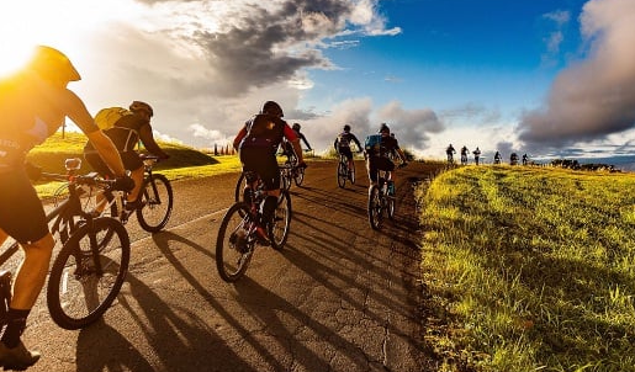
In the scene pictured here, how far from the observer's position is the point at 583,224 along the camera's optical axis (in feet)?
30.8

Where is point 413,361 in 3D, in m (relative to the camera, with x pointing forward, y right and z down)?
(3.55, 0.92, 1.66)

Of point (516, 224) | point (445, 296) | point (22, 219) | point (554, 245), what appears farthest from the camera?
point (516, 224)

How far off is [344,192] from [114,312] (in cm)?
1070

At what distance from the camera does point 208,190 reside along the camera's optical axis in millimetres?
14554

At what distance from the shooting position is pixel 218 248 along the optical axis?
17.1 feet

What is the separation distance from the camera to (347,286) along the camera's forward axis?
5433 mm

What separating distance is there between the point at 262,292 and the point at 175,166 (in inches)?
1358

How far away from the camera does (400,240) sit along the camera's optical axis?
8064mm

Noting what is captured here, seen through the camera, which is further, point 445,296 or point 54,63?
point 445,296

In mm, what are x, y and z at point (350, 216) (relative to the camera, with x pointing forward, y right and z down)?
(10392, 952, 828)

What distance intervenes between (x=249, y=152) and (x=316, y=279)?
7.65 ft

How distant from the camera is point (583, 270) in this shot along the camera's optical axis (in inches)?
232

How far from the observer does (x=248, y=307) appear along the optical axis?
15.4ft

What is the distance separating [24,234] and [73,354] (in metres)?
1.22

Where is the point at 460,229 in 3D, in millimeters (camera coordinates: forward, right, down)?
(8411, 3268, 998)

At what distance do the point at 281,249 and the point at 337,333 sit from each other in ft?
10.3

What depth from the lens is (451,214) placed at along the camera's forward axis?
32.3ft

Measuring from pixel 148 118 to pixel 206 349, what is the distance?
16.7ft

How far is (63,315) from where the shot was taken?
3979 millimetres

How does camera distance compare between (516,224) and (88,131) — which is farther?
(516,224)

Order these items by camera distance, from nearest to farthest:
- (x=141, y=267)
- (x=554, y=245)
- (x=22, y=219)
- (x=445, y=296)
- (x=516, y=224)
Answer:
(x=22, y=219), (x=445, y=296), (x=141, y=267), (x=554, y=245), (x=516, y=224)

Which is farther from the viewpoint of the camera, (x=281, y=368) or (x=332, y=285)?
(x=332, y=285)
